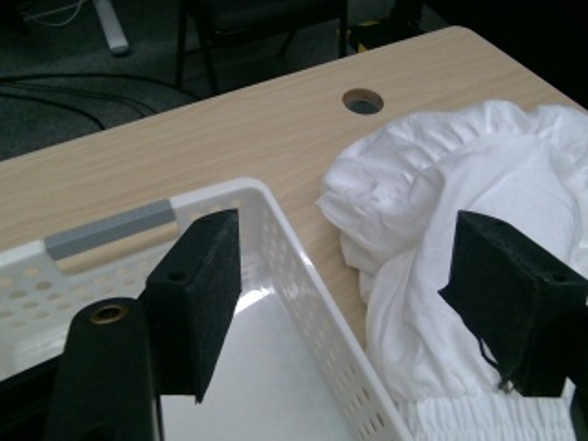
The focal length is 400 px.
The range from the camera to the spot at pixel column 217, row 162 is 0.410 metres.
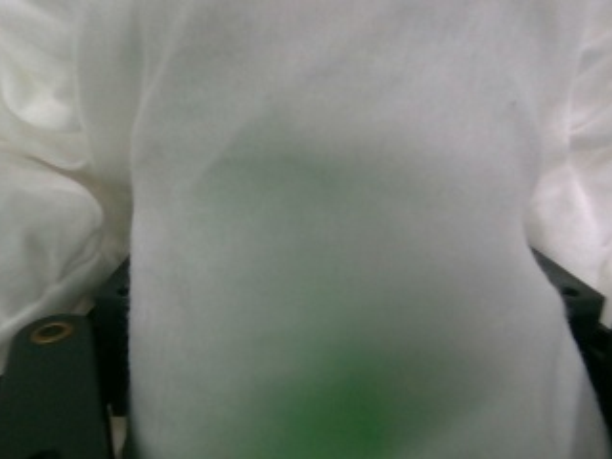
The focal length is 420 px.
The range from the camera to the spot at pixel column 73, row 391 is 0.060 metres.
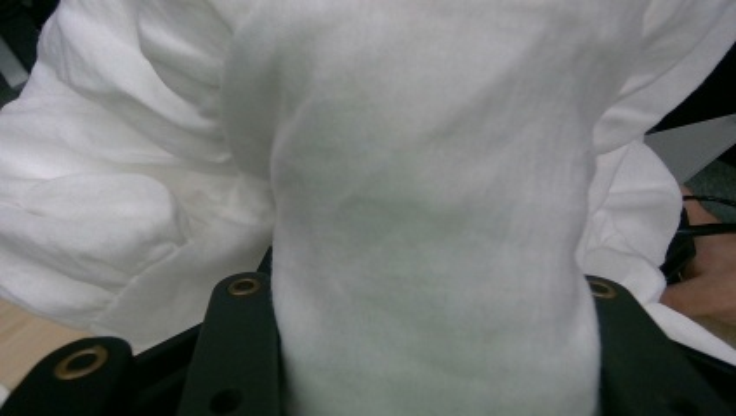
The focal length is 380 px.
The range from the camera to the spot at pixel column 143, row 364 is 0.066 metres.
